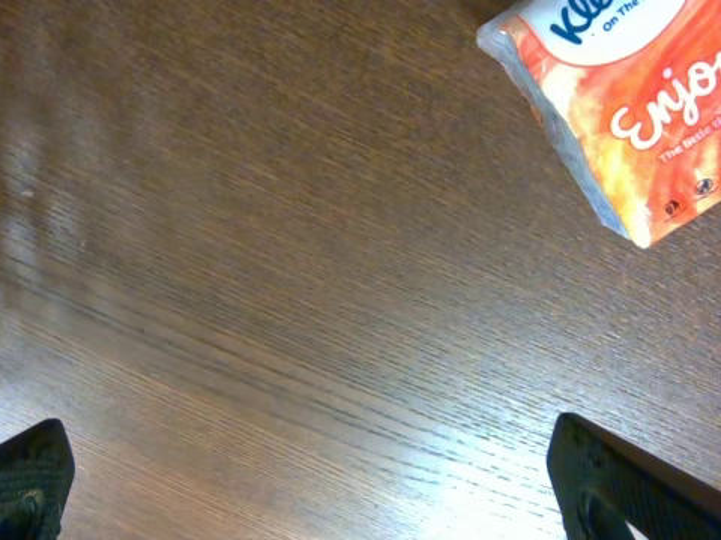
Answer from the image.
If you measured from the camera, would the surface at (442, 494) or the surface at (29, 38) be closer? -> surface at (29, 38)
Straight-line distance, the surface at (29, 38) to the surface at (50, 117) in inches? Leave out the unit. -> 1.0
what depth is the surface at (353, 353) at
(Unit: inches) Leave out the unit. -> 7.5
4.3in — is the surface at (292, 312) closer than that to the camera? -> no
Give me the range from the camera to the surface at (50, 117). (Unit: inches) Leave out the unit. -> 6.5
In this picture, how far from the camera is the surface at (610, 390) in inches? Leave out the unit. -> 7.5
From the camera, how far is the surface at (464, 218) in inches? Leave out the unit. -> 6.7
